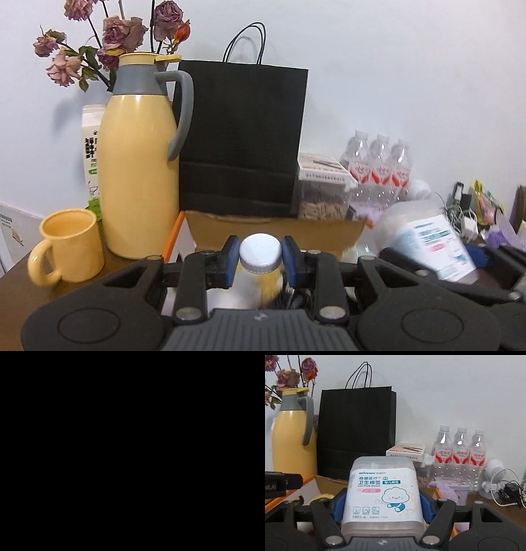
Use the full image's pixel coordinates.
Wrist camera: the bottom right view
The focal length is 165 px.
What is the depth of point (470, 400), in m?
0.500
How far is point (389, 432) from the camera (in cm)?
46.3
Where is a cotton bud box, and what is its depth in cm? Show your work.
Position in the image: (382, 492)
Edge pixels: (346, 498), (419, 497)
Span in the image = √((419 − 346)² + (498 − 497)²) = 73 px
Actual span ≈ 4.7 cm
Distance from the camera = focal length × actual span ÷ span in the image = 165 × 4.7 ÷ 73 = 10.6 cm
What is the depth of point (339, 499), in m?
0.102
